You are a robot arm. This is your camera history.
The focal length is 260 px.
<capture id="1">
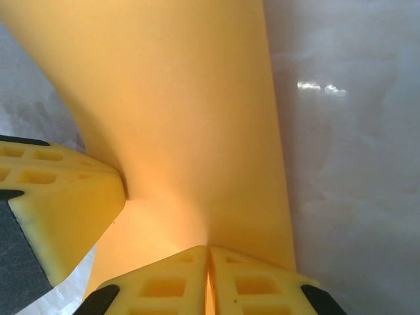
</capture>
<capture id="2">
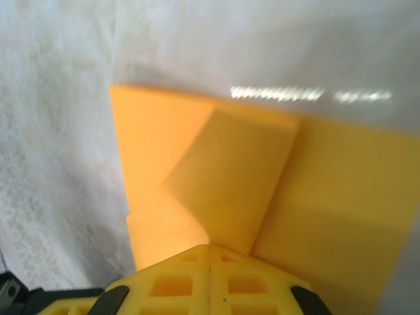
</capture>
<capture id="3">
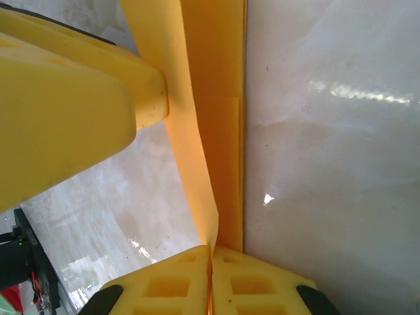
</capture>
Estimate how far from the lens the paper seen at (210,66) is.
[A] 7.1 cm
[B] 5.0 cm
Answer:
[A] 7.1 cm
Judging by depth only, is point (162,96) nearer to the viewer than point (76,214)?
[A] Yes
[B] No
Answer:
[A] Yes
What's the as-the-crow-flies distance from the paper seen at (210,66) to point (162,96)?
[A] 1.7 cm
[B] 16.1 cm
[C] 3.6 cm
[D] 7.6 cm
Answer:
[A] 1.7 cm
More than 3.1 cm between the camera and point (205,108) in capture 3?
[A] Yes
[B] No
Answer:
[A] Yes
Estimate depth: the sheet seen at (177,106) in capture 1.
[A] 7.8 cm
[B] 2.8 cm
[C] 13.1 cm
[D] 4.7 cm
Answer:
[A] 7.8 cm
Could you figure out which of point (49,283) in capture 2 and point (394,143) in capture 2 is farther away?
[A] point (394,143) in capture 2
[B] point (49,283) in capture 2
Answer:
[B] point (49,283) in capture 2
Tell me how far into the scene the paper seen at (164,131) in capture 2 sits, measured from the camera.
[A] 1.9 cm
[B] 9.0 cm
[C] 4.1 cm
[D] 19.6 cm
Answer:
[B] 9.0 cm
